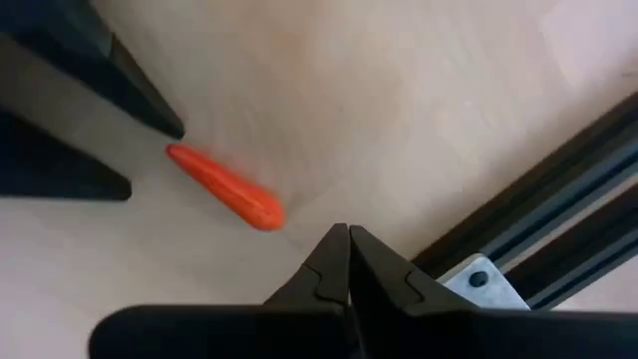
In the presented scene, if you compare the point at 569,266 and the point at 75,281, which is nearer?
the point at 75,281

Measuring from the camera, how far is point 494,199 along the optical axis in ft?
0.538

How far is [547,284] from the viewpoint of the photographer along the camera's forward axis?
172mm

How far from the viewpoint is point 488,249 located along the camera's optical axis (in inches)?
6.16

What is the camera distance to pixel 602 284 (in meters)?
0.193

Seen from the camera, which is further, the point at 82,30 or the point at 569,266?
the point at 569,266

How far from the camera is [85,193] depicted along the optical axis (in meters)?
0.113

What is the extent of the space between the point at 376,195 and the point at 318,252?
78 mm

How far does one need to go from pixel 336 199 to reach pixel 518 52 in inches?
3.88

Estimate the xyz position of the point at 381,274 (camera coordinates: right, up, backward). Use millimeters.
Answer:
(13, -20, -71)

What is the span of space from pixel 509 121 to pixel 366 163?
68 mm

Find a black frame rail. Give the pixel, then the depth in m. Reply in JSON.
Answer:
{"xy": [518, 189], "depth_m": 0.160}

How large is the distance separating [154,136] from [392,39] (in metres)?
0.099

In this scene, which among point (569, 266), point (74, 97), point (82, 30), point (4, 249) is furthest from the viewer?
point (569, 266)

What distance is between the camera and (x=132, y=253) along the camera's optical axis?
0.483 ft

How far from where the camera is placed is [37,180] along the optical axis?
10.1cm

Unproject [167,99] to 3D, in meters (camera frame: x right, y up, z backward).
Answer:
(-0.057, 0.031, -0.120)

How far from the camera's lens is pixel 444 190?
0.158 meters
